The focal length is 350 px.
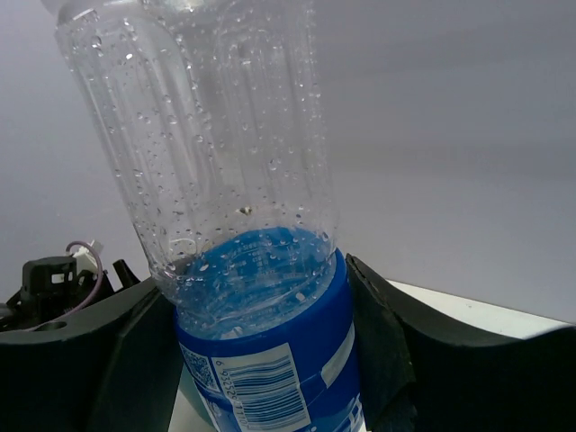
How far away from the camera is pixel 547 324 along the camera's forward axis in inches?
27.27

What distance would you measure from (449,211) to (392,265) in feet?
0.707

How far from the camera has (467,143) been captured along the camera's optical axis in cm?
64.1

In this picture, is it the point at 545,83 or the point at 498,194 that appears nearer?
the point at 545,83

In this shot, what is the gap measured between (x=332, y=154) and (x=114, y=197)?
591 millimetres

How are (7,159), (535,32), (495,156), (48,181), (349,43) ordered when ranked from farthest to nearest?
(48,181), (7,159), (349,43), (495,156), (535,32)

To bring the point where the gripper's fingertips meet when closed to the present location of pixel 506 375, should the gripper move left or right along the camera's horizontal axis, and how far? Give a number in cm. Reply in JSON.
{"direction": "right", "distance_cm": 2.6}

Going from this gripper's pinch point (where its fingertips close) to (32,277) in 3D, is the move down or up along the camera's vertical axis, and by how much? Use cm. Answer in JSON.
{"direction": "down", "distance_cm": 7.0}

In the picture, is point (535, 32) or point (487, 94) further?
point (487, 94)

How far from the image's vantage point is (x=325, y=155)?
81.3 centimetres

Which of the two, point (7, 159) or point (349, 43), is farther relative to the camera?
point (7, 159)

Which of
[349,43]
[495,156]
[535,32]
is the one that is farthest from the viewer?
[349,43]

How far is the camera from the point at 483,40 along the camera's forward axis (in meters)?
0.553

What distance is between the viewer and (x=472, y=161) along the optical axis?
65.2cm

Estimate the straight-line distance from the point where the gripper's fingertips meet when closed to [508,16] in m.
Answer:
0.597

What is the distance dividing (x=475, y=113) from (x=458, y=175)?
12.2 cm

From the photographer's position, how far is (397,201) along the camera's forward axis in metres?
0.785

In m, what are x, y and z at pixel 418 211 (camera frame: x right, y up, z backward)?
(0.283, 0.021, -0.768)

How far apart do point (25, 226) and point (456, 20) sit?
3.142 ft

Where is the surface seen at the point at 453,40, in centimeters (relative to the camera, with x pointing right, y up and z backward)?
(27.3, 30.0, -57.7)

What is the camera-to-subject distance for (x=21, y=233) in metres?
0.786

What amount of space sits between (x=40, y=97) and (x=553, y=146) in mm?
1017

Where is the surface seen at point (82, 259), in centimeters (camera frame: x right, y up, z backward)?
(-36.5, -6.8, -62.0)

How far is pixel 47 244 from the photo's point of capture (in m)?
0.828

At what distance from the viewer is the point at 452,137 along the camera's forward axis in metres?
0.651

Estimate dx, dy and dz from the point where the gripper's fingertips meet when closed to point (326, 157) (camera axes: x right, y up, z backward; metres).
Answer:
(0.093, 0.162, -0.661)

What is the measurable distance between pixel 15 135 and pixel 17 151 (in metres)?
0.034
